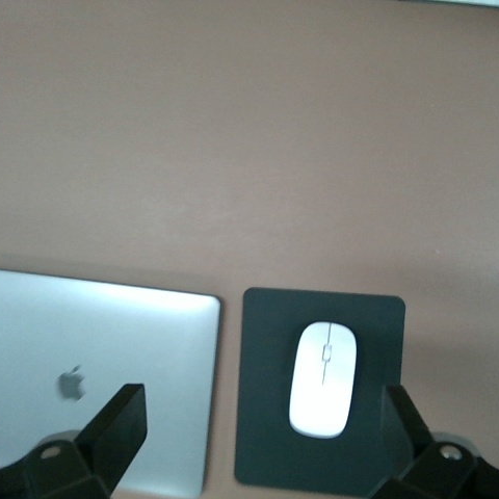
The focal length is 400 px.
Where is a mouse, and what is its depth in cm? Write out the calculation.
Location: (323, 371)
Endpoints: (314, 437), (331, 322)
Span in pixels = √((331 - 314)² + (437 - 322)²) = 116 px
Actual span ≈ 11.6 cm
Depth = focal length · actual span / span in pixels = 400 · 11.6 / 116 = 40.0 cm
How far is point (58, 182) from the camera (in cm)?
42.9
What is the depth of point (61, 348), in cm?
42.4
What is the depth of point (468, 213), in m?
0.397
